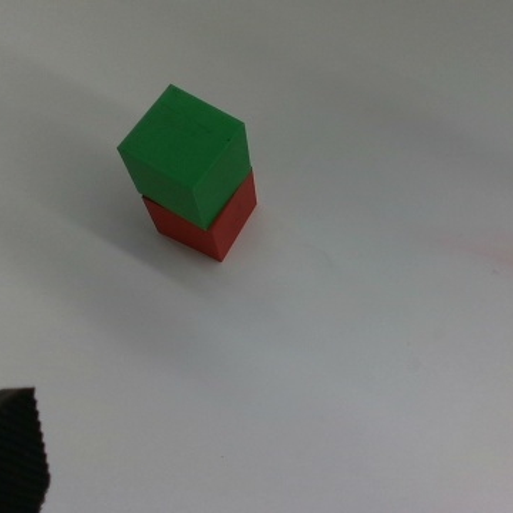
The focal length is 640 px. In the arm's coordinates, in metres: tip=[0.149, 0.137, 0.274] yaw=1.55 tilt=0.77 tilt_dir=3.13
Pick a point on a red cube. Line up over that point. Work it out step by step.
Red cube: at (207, 227)
Going straight down, the gripper lands at: (305, 503)
Offset right in the picture ≈ -0.059 m
Offset up in the picture ≈ 0.149 m
Picture right, in the arm's axes = (cos(yaw), sin(yaw)) = (cos(1.55), sin(1.55)) = (0.021, 1.000)
Picture up, in the arm's axes = (-sin(yaw), cos(yaw)) = (-1.000, 0.021)
Move = offset right × picture right + offset up × picture up = -0.059 × (0.021, 1.000) + 0.149 × (-1.000, 0.021) = (-0.150, -0.056) m
New position = tip + move = (0.149, 0.137) + (-0.150, -0.056) = (-0.001, 0.081) m
Length of the move = √((-0.150)² + (-0.056)²) = 0.160 m
Already lined up (within 0.02 m)? 0.160 ≥ 0.02, so no
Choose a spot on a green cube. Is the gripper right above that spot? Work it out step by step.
Green cube: at (183, 151)
Going straight down, the gripper lands at: (305, 503)
Offset right in the picture ≈ -0.066 m
Offset up in the picture ≈ 0.167 m
Picture right, in the arm's axes = (cos(yaw), sin(yaw)) = (cos(1.55), sin(1.55)) = (0.021, 1.000)
Picture up, in the arm's axes = (-sin(yaw), cos(yaw)) = (-1.000, 0.021)
Move = offset right × picture right + offset up × picture up = -0.066 × (0.021, 1.000) + 0.167 × (-1.000, 0.021) = (-0.168, -0.062) m
New position = tip + move = (0.149, 0.137) + (-0.168, -0.062) = (-0.019, 0.075) m
Length of the move = √((-0.168)² + (-0.062)²) = 0.179 m
Lined up (within 0.02 m)? 0.179 ≥ 0.02, so no
